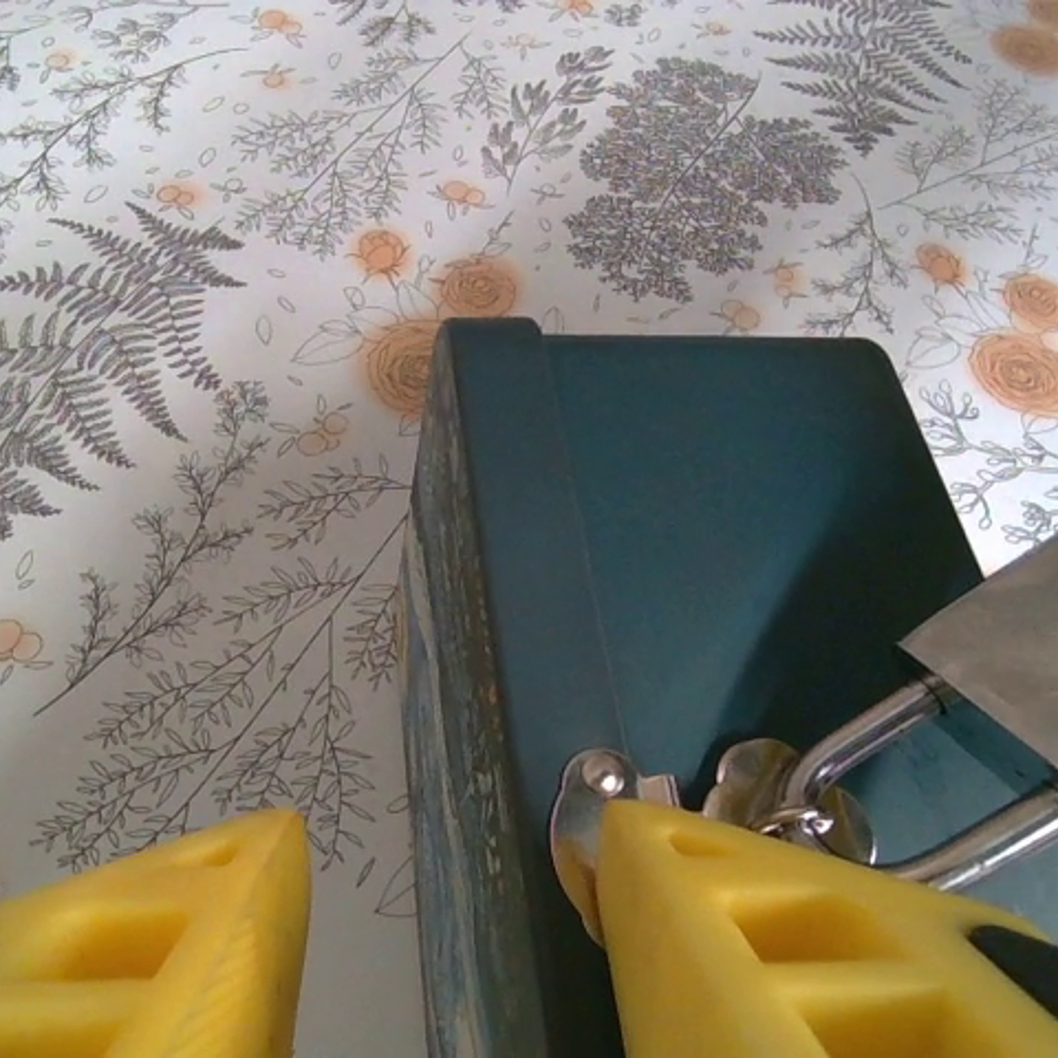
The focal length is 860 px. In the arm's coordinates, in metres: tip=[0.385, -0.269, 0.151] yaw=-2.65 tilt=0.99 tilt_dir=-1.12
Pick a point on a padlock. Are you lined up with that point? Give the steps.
Padlock: pixel (1054, 640)
Going straight down, the gripper lands at: (442, 894)
Error right in the image: about 0.064 m
Error up in the image: about 0.017 m
Image right, in the arm's axes = (cos(yaw), sin(yaw)) = (cos(-2.65), sin(-2.65)) = (-0.882, -0.472)
Image up, in the arm's axes = (-sin(yaw), cos(yaw)) = (0.472, -0.882)
Move = error right * image right + error up * image up = 0.064 * (-0.882, -0.472) + 0.017 * (0.472, -0.882) = (-0.048, -0.045) m
Goal = tip + move = (0.385, -0.269) + (-0.048, -0.045) = (0.337, -0.314) m
Length of the move = sqrt((-0.048)^2 + (-0.045)^2) = 0.066 m
Lined up (within 0.02 m)? 0.066 >= 0.02, so no
